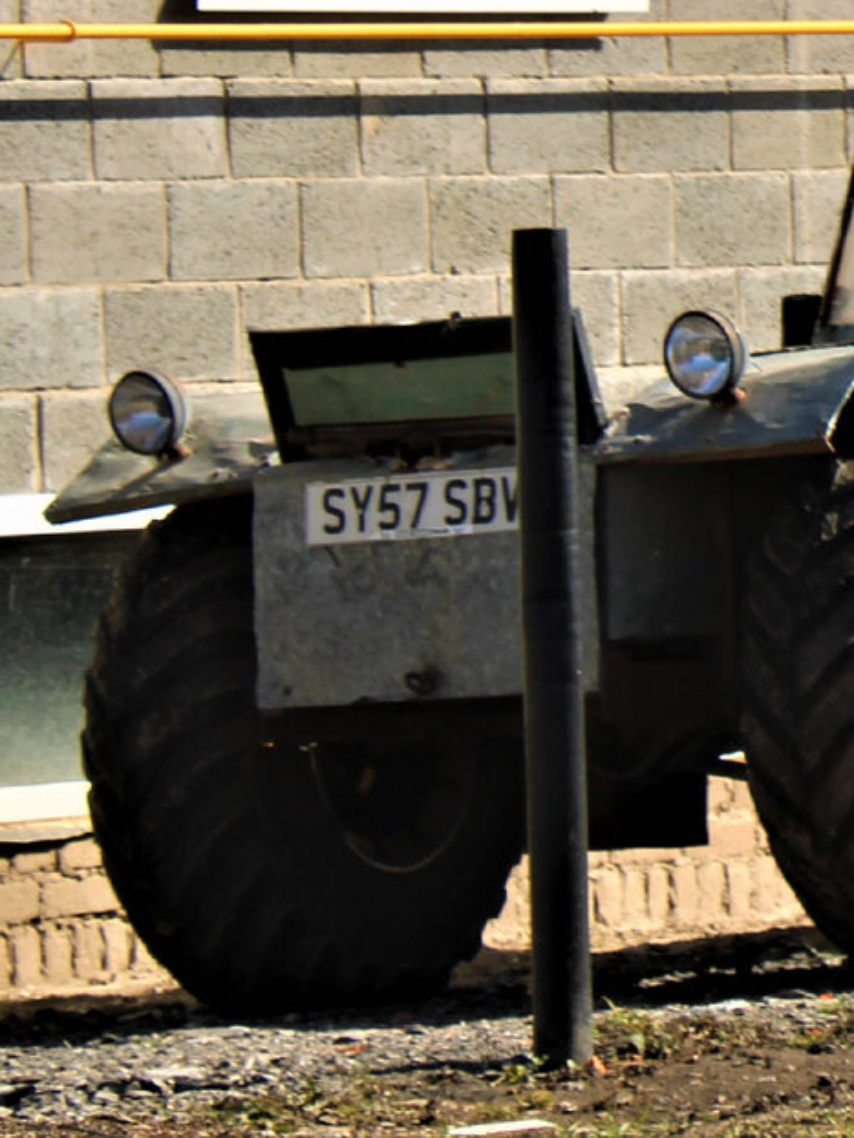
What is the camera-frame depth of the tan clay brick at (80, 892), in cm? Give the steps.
Edge pixels: (41, 897), (114, 893)
Actual span across the line of sight ~ 20.9 cm
Apparent span = sqrt((114 - 41)**2 + (897 - 893)**2) = 73 px
Focal length ~ 6400 px
Depth = focal length * actual span / apparent span = 6400 * 20.9 / 73 = 1832.3 cm
